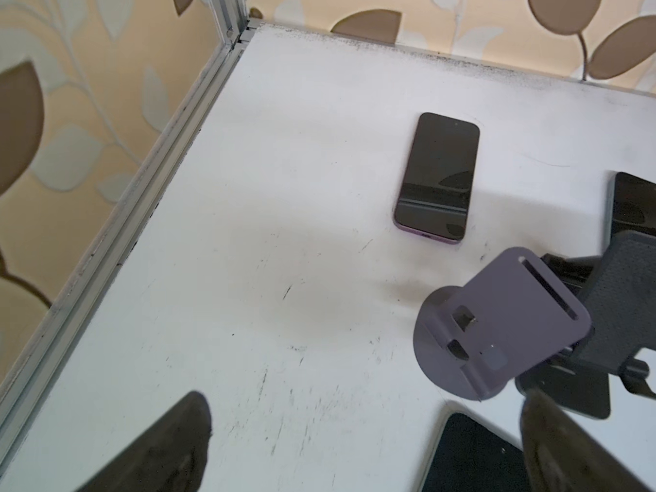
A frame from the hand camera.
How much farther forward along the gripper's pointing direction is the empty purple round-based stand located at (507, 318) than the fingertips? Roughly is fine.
roughly 0.09 m
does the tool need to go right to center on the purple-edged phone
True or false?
true
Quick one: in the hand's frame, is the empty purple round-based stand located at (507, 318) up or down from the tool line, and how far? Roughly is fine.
0.05 m down
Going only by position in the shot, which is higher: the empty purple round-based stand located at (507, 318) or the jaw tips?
the empty purple round-based stand located at (507, 318)
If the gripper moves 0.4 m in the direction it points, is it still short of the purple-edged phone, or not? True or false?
false
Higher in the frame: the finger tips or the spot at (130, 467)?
the finger tips
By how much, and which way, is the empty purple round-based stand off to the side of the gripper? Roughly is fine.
0.09 m right
